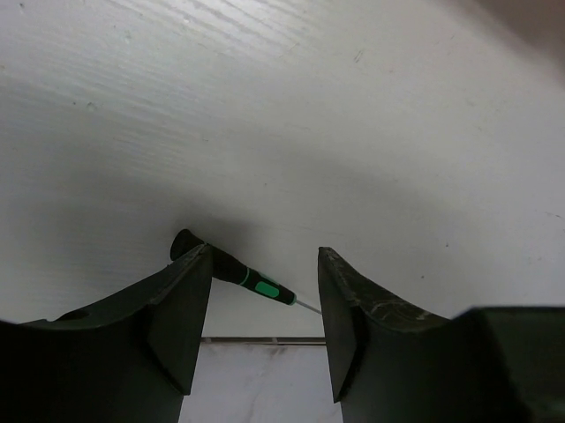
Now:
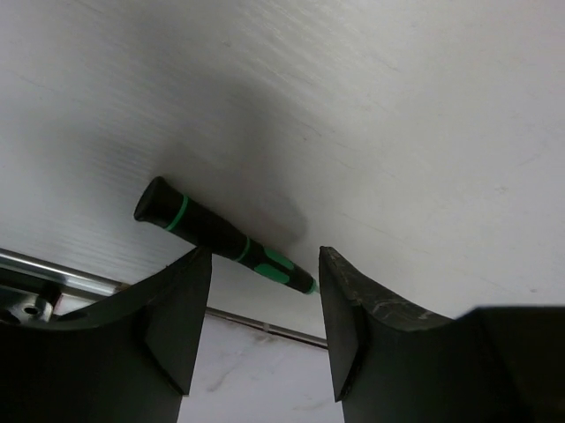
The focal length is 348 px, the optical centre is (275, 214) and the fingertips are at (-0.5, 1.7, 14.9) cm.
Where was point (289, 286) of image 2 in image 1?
[277, 301]
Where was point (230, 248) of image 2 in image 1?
[236, 276]
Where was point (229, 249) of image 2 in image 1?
[234, 277]
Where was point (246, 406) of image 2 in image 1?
out of view
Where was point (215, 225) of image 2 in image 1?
[224, 261]
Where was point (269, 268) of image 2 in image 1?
[264, 285]
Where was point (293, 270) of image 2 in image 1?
[280, 287]
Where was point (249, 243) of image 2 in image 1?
[248, 271]
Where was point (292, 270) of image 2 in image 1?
[279, 286]
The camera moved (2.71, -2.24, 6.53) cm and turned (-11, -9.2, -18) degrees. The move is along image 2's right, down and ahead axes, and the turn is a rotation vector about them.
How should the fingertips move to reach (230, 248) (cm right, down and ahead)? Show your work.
Match in image 1: (236, 276)
Lens distortion: small
Corrected for the turn = (236, 276) rotated by (11, 9.2, 18) degrees = (285, 203)
Shift in x = 285 - 230 = 55 px
Pixels from centre = 285 - 275 = 10 px
Depth = (focal length * move right - pixels from centre * move ahead) / shift = (348 * 2.71 - 10 * 6.53) / 55 = (943.08 - 65.3) / 55 = 877.78 / 55 = 16.0 cm
Right of the camera = (x - centre x) * depth / focal length = (230 - 275) * 16.0 / 348 = -2.1 cm
Down from the camera = (y - centre y) * depth / focal length = (248 - 214) * 16.0 / 348 = 1.6 cm
From the fingertips = (right, down, depth) - fingertips = (-2.1, 1.6, 16.0) - (-0.5, 1.7, 14.9) = (-1.6, -0.1, 1.1) cm
Between the fingers? maybe
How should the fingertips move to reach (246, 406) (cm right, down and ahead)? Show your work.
Match in image 1: out of view, so can't triangulate
Depth by eye ~ 28.9 cm
Right of the camera ~ -2.4 cm
Down from the camera ~ 16.1 cm
From the fingertips = (right, down, depth) - fingertips = (-2.4, 16.1, 28.9) - (-0.5, 1.7, 14.9) = (-1.9, 14.4, 14.0) cm
Between the fingers? no
